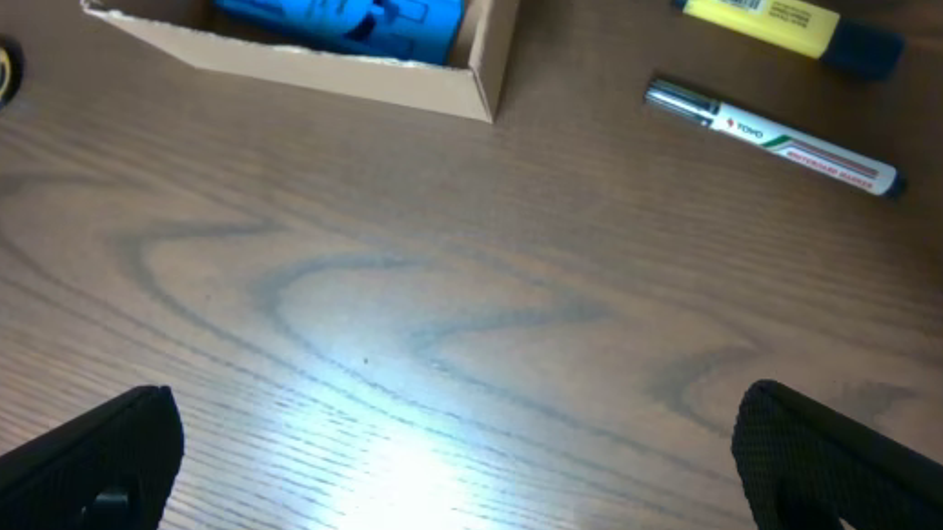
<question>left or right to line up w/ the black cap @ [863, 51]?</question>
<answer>right</answer>
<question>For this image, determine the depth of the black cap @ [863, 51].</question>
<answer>11.8 in</answer>
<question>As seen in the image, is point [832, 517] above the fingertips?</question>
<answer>no</answer>
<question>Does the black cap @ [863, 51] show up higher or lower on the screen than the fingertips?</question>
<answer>higher</answer>
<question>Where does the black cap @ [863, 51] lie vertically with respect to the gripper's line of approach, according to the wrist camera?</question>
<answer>0.8 in up</answer>
